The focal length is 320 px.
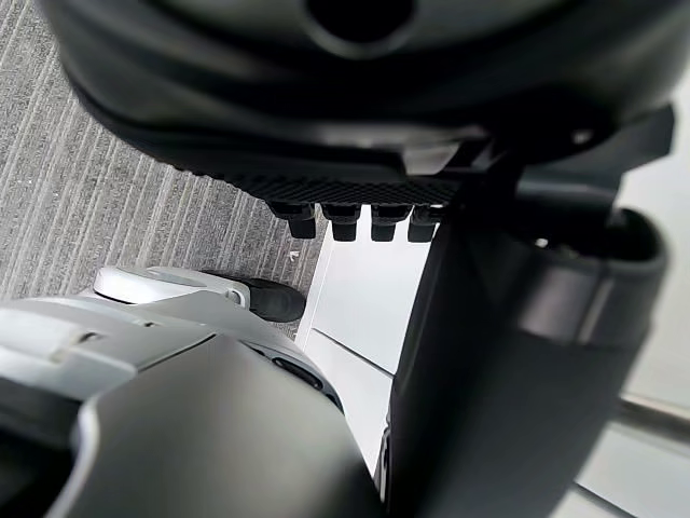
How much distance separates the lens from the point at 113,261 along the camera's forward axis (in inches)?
20.63

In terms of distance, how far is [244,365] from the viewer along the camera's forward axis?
0.09 metres

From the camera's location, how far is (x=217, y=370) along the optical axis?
0.246 ft

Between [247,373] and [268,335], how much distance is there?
5.2cm

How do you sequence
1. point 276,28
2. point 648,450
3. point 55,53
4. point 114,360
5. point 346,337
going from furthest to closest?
point 55,53
point 346,337
point 648,450
point 114,360
point 276,28

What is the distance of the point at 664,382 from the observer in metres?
0.14

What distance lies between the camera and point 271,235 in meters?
0.60

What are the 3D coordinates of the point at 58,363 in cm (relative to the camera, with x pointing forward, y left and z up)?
(6.3, 5.9, -1.7)

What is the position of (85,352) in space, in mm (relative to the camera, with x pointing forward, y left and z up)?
(64, 54, -15)

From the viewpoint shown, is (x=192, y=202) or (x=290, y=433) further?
(x=192, y=202)

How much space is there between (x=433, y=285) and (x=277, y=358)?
0.08 meters

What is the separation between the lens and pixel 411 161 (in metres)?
0.06

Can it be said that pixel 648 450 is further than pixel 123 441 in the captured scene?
Yes

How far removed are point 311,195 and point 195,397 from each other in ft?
0.18

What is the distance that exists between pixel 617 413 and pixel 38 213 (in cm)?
71.9

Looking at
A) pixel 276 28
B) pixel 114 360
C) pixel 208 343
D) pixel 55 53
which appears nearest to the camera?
pixel 276 28

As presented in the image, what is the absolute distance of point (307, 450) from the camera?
0.07 meters

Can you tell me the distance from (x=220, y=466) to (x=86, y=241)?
619mm

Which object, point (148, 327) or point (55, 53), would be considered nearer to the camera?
point (148, 327)

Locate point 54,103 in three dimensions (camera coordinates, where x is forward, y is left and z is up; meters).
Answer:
(0.493, 0.474, 0.267)

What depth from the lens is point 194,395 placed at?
0.209ft

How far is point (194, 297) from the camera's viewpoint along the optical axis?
147 millimetres

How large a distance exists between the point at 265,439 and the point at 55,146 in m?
0.67
